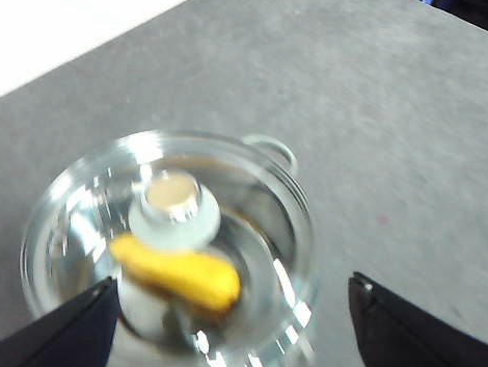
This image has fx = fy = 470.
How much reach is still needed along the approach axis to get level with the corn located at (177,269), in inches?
10.3 in

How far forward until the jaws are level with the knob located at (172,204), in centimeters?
20.3 cm

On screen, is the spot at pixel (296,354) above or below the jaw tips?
below

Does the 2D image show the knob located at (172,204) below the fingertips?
no

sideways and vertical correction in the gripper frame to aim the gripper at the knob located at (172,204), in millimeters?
44 mm to the left; 54 mm down

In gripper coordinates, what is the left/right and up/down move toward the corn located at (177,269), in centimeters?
5.2 cm to the left; 14.1 cm down

